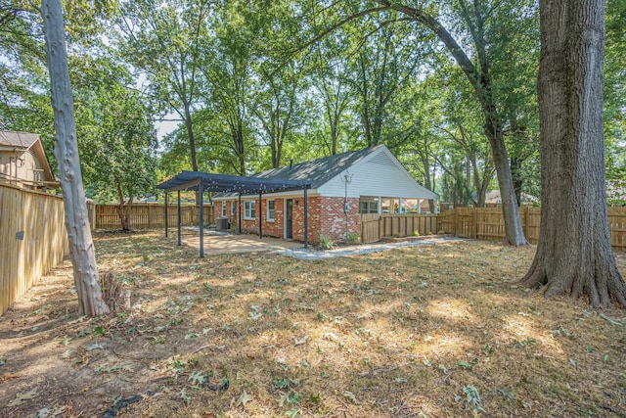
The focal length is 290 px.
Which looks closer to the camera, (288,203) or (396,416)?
(396,416)

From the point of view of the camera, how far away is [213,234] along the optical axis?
53.3 ft

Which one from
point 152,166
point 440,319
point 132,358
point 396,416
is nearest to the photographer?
point 396,416

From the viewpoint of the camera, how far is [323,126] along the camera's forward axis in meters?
27.2

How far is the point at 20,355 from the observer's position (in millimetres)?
3057

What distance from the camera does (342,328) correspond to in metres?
3.74

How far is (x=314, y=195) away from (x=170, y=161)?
17065 mm

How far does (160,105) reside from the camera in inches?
780

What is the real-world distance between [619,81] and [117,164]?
72.0 feet

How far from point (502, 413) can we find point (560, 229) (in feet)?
12.9

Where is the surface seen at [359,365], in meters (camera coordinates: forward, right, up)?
(2.88, 0.46, -1.56)

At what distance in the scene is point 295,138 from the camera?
1054 inches

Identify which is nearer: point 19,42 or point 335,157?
point 19,42

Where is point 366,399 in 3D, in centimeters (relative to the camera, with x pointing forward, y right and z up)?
(237, 44, -156)

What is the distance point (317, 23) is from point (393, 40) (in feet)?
24.9

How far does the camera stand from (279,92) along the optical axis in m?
22.8

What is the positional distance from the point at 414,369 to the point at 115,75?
2027 cm

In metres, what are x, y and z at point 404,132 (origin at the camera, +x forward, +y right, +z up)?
(18.06, 5.69, 4.75)

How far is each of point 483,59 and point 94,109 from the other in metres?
19.6

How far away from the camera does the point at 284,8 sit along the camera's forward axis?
11.7 metres

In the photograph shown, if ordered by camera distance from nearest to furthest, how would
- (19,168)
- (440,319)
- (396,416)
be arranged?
1. (396,416)
2. (440,319)
3. (19,168)

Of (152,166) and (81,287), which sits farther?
(152,166)

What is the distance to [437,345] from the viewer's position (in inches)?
129
